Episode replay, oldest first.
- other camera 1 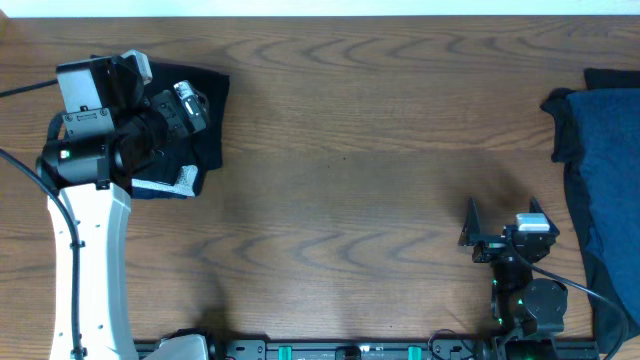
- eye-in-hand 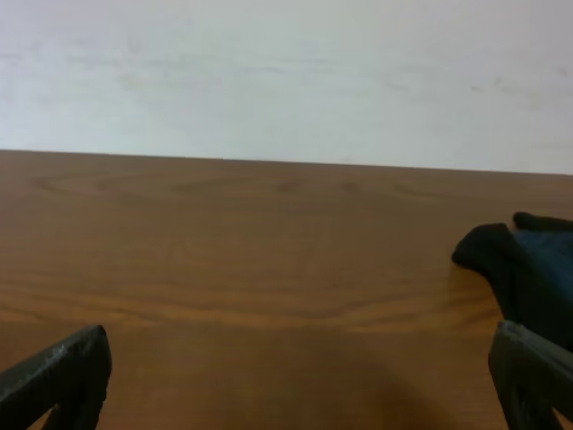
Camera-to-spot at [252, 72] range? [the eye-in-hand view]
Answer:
0.542 meters
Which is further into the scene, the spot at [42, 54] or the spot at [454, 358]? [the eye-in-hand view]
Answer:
The spot at [42, 54]
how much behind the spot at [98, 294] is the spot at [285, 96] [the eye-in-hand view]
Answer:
0.209 meters
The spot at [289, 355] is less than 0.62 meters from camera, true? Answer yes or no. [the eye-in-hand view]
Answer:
Yes
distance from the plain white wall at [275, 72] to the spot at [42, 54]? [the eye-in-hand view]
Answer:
0.323 meters
